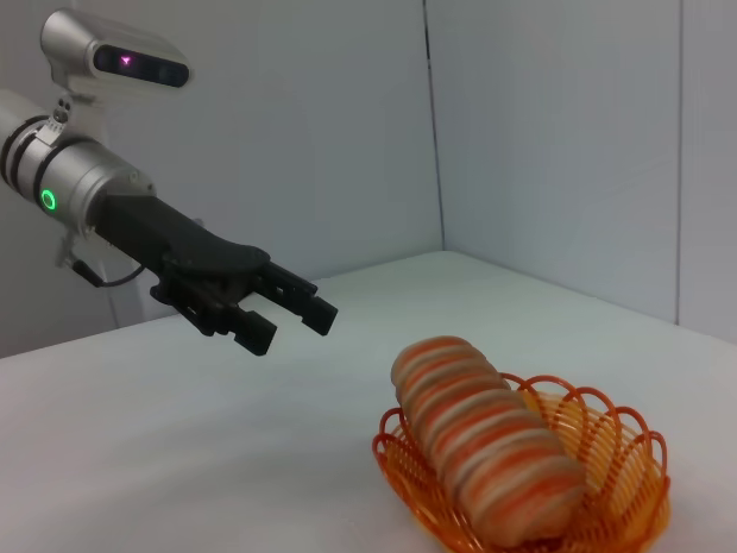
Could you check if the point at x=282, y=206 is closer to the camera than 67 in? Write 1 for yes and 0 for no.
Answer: 1
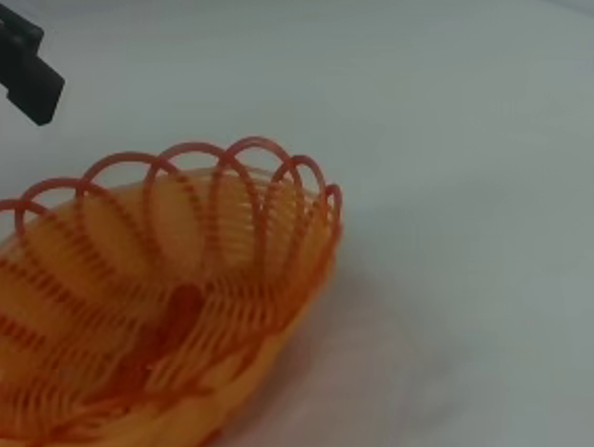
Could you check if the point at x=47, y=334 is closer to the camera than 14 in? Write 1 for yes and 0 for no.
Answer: 0
